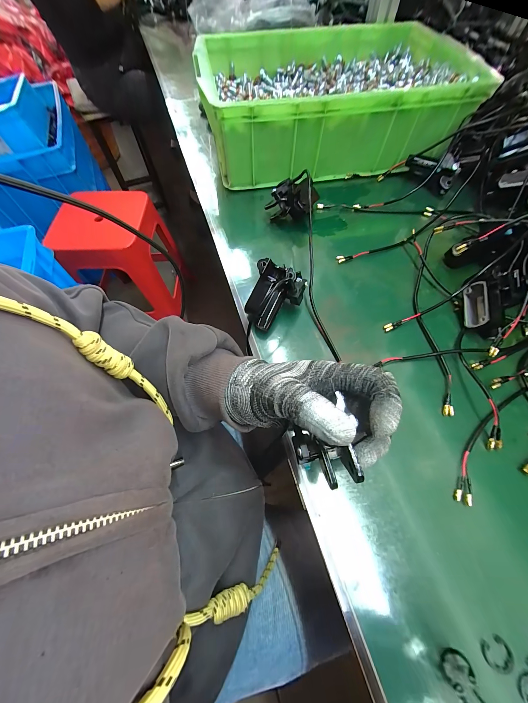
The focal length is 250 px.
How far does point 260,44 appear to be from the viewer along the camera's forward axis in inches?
18.68

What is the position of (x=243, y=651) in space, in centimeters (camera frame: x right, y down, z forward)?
(-2.4, 34.2, 29.0)

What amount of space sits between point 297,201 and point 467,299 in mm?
255

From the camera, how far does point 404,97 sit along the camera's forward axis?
1.137ft

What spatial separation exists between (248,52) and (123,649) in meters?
0.772

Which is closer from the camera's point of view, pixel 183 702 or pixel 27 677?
pixel 27 677

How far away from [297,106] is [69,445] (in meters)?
0.449

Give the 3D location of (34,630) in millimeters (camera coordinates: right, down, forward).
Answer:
(-84, 102, 93)

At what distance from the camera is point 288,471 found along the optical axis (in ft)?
3.034

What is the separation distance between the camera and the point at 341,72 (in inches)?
19.49

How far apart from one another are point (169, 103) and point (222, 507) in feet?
3.204

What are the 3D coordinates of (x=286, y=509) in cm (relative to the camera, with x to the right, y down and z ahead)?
(3.9, 27.8, 44.5)

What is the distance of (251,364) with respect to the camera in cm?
22.2

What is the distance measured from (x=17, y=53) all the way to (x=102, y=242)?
131.9cm

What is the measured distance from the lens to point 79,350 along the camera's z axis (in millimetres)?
199

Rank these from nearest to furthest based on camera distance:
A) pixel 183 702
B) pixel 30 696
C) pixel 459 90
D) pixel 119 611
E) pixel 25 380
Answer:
1. pixel 30 696
2. pixel 119 611
3. pixel 25 380
4. pixel 183 702
5. pixel 459 90

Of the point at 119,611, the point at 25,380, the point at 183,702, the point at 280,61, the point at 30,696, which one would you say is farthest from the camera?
the point at 280,61

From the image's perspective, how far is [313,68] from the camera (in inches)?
19.27

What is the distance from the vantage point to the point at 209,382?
22.8 cm

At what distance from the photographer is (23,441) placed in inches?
5.03

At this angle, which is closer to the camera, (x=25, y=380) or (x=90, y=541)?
(x=90, y=541)

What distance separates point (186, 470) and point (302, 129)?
1.576 feet

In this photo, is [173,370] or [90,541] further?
[173,370]
